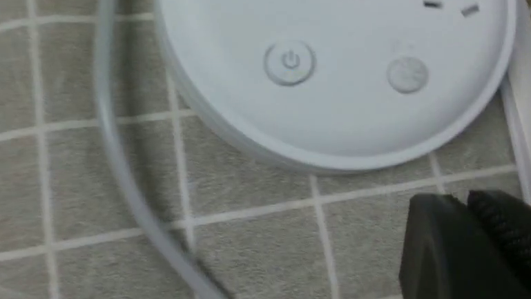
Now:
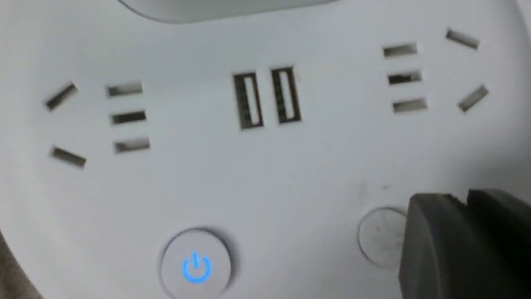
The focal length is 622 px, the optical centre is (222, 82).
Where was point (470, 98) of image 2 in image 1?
[468, 10]
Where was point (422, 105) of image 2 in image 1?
[441, 6]
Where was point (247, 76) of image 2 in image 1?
out of view
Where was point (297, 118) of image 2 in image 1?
out of view
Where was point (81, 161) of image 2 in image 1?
out of view
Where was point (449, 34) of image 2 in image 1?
out of view
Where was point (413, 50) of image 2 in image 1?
out of view
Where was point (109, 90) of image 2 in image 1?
out of view
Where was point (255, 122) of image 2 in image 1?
out of view
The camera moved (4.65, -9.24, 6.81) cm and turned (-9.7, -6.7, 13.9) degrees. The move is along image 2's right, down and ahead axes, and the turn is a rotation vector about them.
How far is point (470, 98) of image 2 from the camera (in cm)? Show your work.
Match in image 1: (468, 10)
Lens distortion: small
Corrected for the turn = (468, 10) rotated by (9.7, 6.7, -13.9) degrees = (528, -180)
Disparity in y = -180 − 98 = -278 px
Pixels from centre = -180 − 82 = -262 px
Depth = (focal length × move down − pixels from centre × move ahead) ÷ disparity = (622 × (-9.24) − (-262) × 6.81) ÷ (-278) = (-5747.28 − (-1784.22)) ÷ (-278) = -3963.06 ÷ (-278) = 14.3 cm
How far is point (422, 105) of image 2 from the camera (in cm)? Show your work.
Match in image 1: (441, 6)
Lens distortion: small
Corrected for the turn = (441, 6) rotated by (9.7, 6.7, -13.9) degrees = (497, -176)
Disparity in y = -176 − 105 = -281 px
Pixels from centre = -176 − 82 = -258 px
Depth = (focal length × move down − pixels from centre × move ahead) ÷ disparity = (622 × (-9.24) − (-258) × 6.81) ÷ (-281) = (-5747.28 − (-1756.98)) ÷ (-281) = -3990.3 ÷ (-281) = 14.2 cm
